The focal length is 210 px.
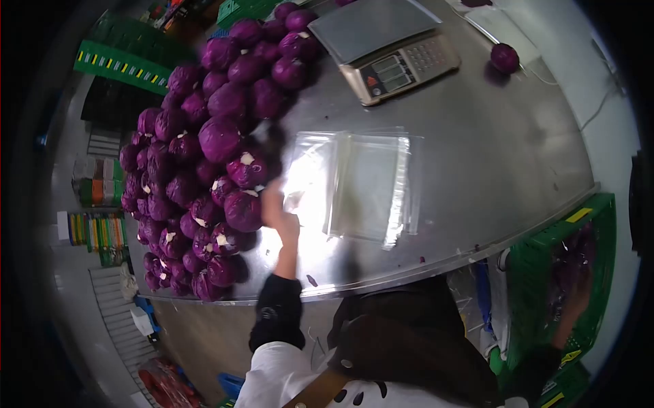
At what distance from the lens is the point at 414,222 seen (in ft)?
1.60

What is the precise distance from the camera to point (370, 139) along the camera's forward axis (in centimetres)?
50.8

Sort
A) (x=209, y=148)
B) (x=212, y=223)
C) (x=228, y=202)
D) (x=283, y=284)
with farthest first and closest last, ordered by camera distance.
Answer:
(x=212, y=223) > (x=228, y=202) > (x=209, y=148) > (x=283, y=284)

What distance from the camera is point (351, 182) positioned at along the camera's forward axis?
0.52m

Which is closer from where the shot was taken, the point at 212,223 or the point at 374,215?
the point at 374,215

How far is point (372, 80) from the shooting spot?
48.3 centimetres

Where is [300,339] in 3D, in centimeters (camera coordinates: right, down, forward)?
(-5.7, 28.3, 36.8)

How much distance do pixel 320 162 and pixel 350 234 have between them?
214mm

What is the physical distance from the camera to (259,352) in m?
0.27

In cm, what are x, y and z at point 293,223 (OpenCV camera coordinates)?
(-6.5, 3.8, 39.6)

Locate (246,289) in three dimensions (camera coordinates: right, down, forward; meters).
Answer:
(-0.304, 0.321, 0.701)

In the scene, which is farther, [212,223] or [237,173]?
[212,223]

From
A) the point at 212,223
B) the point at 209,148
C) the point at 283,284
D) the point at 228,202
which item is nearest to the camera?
the point at 283,284

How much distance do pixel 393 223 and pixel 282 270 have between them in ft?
0.94

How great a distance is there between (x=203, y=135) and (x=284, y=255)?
1.242ft

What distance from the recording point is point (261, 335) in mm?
337

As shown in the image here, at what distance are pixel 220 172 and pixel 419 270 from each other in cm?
69.1

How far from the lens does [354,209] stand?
520mm

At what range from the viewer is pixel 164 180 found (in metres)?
0.59

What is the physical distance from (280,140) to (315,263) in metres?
0.42

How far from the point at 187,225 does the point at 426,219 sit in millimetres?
818

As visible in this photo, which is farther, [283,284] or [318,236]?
[318,236]

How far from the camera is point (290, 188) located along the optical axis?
60.8 cm
